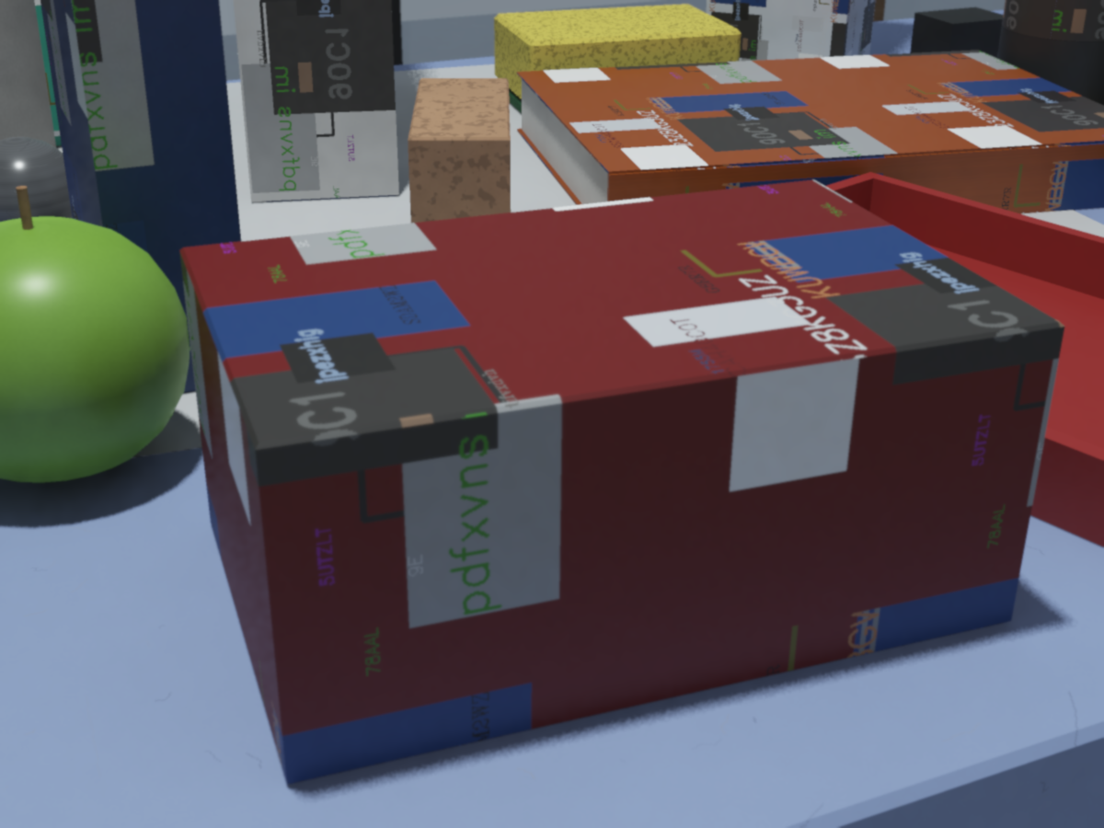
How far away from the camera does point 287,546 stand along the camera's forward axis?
24.2 centimetres

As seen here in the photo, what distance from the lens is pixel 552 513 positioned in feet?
0.844

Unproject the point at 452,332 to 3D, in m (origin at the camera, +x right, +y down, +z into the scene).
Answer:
(-0.019, -0.015, 0.273)

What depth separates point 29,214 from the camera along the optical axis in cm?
34.3

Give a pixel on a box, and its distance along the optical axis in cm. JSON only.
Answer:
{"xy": [602, 457], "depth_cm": 25.6}

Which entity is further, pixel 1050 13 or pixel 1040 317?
pixel 1050 13

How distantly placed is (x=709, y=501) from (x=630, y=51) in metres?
0.443

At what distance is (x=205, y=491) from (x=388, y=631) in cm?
12.1

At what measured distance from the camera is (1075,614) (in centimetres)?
31.5

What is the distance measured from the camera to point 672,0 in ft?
18.548

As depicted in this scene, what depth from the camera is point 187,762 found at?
26.9 cm

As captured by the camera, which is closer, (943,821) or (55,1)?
(943,821)

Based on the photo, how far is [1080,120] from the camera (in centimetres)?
58.2

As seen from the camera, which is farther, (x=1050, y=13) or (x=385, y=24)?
(x=1050, y=13)

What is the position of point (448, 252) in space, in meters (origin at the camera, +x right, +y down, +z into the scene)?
(-0.022, -0.035, 0.312)

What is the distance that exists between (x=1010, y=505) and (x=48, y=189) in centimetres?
34.5

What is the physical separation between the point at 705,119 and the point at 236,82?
28.1 cm

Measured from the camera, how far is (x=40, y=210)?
493 millimetres
